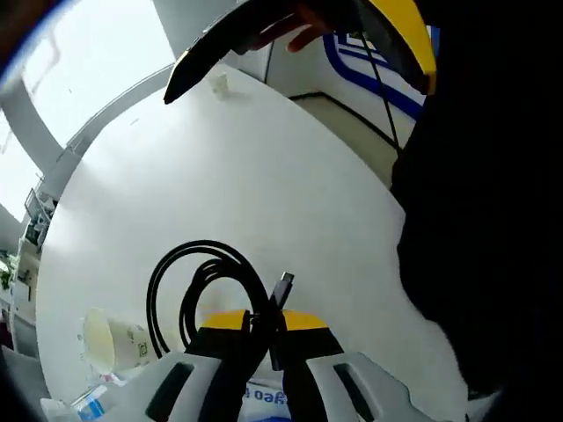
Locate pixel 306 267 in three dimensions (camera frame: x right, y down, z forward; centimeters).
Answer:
(3.9, 5.1, 20.3)

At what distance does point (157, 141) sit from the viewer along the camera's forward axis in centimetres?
44.2

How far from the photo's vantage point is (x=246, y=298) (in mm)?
194

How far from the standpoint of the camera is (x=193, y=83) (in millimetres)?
108

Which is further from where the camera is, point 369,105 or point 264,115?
point 369,105

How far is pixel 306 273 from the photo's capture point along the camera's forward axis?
199 mm

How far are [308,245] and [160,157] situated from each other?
1.323ft

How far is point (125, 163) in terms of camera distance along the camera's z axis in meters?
0.432

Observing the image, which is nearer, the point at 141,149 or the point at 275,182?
the point at 275,182

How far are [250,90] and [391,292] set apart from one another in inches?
25.63

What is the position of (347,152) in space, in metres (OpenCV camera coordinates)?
(0.129, -0.119, 0.284)

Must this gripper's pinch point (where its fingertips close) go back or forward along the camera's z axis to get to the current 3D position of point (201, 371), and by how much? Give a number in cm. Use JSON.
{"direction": "back", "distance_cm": 7.8}

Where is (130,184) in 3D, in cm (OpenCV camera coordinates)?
(-35.1, -9.4, 35.9)

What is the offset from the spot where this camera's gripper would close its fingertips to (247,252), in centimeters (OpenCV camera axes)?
(-2.7, -1.4, 9.9)

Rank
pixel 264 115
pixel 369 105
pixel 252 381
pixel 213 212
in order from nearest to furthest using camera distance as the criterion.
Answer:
pixel 252 381 < pixel 213 212 < pixel 264 115 < pixel 369 105

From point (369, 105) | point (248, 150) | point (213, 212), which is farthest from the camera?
point (369, 105)

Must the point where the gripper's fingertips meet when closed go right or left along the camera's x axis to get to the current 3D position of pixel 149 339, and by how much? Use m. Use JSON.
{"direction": "left", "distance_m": 0.135}

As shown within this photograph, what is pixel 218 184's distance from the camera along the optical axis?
290 millimetres

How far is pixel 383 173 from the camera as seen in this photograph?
4.093ft

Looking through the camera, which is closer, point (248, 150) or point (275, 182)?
point (275, 182)

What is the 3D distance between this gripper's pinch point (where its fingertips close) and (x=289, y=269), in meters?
0.084

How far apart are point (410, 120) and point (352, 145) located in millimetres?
596

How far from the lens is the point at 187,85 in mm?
106

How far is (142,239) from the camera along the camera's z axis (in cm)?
26.3

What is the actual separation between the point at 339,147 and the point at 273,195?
0.154 meters

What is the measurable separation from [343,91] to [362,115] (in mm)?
348

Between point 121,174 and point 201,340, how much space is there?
22.15 inches
